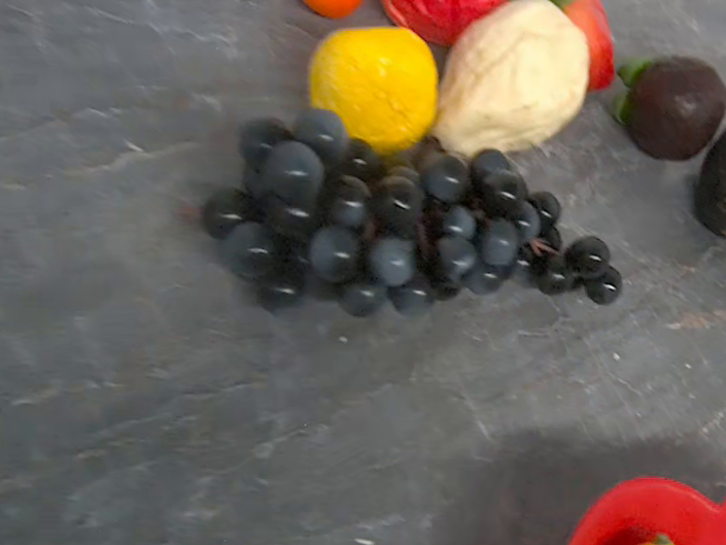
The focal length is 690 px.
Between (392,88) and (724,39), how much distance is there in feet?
1.224

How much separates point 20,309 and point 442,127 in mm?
180

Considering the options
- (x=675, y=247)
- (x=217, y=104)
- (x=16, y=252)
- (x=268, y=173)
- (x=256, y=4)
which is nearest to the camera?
(x=268, y=173)

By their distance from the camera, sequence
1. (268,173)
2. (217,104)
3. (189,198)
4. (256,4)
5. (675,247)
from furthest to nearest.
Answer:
(675,247) → (256,4) → (217,104) → (189,198) → (268,173)

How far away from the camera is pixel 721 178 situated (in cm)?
37.7

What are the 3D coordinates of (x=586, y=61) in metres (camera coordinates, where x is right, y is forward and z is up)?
(0.112, 0.328, 0.100)

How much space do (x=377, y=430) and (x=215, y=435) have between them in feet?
0.188

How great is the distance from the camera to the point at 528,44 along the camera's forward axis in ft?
1.040

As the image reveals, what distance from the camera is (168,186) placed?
294mm

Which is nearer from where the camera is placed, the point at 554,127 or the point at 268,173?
the point at 268,173

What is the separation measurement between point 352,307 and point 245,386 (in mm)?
46

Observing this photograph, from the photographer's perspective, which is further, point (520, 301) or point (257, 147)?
point (520, 301)

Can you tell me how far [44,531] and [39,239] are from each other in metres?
0.092

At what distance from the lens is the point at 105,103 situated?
303mm

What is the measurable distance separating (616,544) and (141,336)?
0.586 ft

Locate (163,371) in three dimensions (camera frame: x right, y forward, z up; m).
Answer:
(-0.064, 0.261, -0.031)

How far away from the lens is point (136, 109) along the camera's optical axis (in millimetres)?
306

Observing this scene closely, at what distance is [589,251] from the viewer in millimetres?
303

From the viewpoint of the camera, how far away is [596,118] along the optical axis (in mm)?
410

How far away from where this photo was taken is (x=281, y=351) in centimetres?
27.7

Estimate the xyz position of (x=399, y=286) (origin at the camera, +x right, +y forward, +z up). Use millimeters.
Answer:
(15, 258, -5)

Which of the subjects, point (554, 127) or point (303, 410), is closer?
point (303, 410)

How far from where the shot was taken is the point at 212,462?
0.252m
